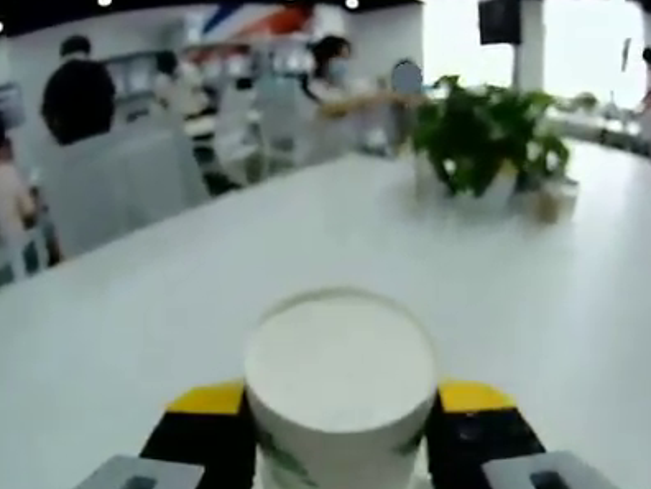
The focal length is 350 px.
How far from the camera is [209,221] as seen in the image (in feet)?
2.698

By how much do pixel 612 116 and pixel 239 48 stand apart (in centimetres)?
508.1

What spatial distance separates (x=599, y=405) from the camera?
0.267 metres

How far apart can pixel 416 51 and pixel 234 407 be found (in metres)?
6.619

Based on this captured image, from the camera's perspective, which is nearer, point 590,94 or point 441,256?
point 441,256

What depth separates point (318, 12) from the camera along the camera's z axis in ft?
17.675

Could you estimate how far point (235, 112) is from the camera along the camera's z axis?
2.547 meters

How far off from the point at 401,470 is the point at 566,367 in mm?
366

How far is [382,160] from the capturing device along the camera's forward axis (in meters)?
1.194

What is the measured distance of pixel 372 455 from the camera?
7.7cm

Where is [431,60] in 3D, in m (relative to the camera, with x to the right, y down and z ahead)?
(1.856, -3.213, 5.339)

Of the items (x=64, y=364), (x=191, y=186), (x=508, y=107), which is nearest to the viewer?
(x=64, y=364)

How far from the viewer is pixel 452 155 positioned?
0.679 meters

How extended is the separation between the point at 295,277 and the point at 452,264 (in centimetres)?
26.5

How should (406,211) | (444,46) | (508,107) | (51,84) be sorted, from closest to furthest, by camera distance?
(508,107), (406,211), (51,84), (444,46)

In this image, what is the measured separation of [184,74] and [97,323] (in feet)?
12.322

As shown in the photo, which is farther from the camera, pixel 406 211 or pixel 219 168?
pixel 219 168

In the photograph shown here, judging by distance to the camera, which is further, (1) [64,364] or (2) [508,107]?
(2) [508,107]

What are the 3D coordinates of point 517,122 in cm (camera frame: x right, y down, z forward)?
(38.0, -23.8, 59.1)

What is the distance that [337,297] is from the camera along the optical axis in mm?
109

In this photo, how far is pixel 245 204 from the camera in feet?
2.961

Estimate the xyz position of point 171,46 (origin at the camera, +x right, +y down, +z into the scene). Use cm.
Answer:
(-220.0, -277.2, 405.3)

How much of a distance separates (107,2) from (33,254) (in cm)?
392.3
